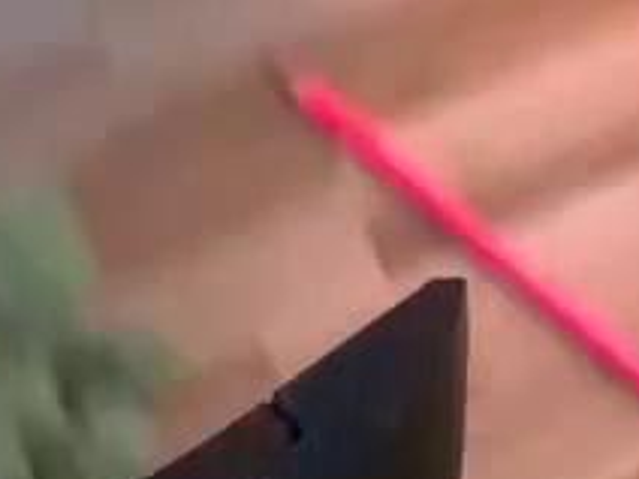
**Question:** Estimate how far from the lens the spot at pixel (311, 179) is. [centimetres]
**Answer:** Somewhere near 30.5 centimetres.

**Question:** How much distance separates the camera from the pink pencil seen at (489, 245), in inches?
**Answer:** Around 12.0 inches.

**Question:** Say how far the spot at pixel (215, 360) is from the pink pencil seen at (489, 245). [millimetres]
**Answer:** Approximately 88 millimetres.

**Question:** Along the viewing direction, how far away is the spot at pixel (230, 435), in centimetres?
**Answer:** Depth: 7.4 centimetres.

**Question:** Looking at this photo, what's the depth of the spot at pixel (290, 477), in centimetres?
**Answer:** I'd estimate 6.7 centimetres.

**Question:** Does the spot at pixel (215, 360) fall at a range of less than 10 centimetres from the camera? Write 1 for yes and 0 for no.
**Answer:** 0

